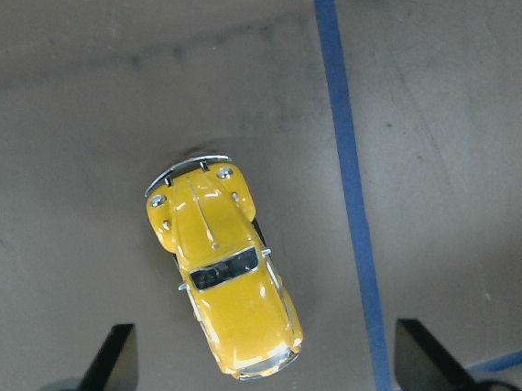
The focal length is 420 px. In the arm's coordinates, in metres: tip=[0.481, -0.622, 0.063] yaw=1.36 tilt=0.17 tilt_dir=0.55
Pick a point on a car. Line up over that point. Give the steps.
Car: at (199, 204)
Going straight down, the gripper lands at: (252, 302)
Gap right in the image ≈ -0.021 m
Gap up in the image ≈ 0.041 m
Image right, in the arm's axes = (cos(yaw), sin(yaw)) = (cos(1.36), sin(1.36)) = (0.209, 0.978)
Image up, in the arm's axes = (-sin(yaw), cos(yaw)) = (-0.978, 0.209)
Move = gap right × image right + gap up × image up = -0.021 × (0.209, 0.978) + 0.041 × (-0.978, 0.209) = (-0.044, -0.012) m
Target = tip + move = (0.481, -0.622) + (-0.044, -0.012) = (0.437, -0.634) m
Distance to move = √((-0.044)² + (-0.012)²) = 0.046 m
Lined up already (within 0.02 m)? 0.046 ≥ 0.02, so no
